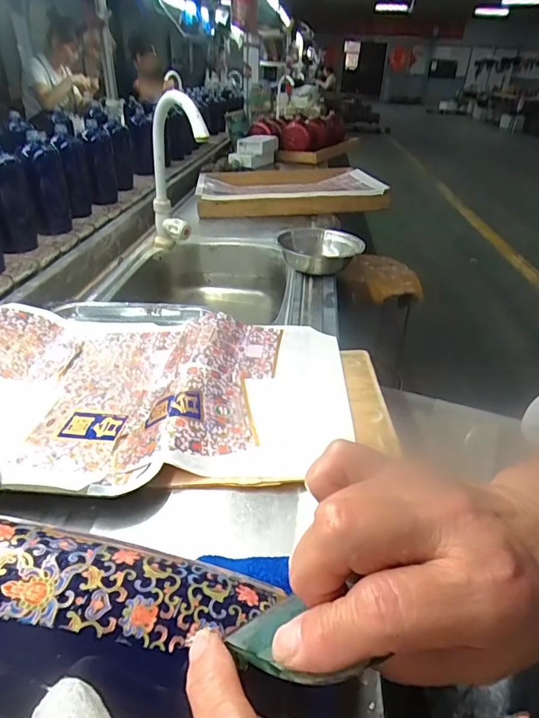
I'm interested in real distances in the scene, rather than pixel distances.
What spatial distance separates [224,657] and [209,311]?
0.510 metres

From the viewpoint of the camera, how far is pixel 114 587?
0.193 metres

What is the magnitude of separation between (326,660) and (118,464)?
1.049 ft

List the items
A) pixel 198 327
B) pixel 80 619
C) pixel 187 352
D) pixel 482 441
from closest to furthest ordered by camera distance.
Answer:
pixel 80 619
pixel 187 352
pixel 198 327
pixel 482 441

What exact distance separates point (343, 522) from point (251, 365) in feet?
1.380

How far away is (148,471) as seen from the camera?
0.393 meters

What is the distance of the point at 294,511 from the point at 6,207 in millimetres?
794

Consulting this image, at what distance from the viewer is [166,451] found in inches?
16.17

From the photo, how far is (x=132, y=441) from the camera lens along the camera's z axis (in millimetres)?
443

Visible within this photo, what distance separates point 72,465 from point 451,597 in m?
0.373

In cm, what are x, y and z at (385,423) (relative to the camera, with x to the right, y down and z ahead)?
(12.0, 6.7, 46.4)

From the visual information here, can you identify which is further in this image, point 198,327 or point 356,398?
point 198,327

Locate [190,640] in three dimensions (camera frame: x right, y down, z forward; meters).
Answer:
(-0.032, 0.116, 0.185)

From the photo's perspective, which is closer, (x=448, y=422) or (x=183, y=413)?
(x=183, y=413)

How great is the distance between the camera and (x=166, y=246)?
0.969 meters

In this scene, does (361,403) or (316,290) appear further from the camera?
(316,290)

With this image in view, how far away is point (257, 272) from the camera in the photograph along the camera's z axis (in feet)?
3.427

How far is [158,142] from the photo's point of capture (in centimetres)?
83.6

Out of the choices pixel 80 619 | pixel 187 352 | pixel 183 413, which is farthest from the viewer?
pixel 187 352

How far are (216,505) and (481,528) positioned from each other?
285 mm

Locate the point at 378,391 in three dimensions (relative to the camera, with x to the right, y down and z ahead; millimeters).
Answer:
(122, 36, 508)

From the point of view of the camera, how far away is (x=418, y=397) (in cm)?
118.3

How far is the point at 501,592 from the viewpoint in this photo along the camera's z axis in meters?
0.139
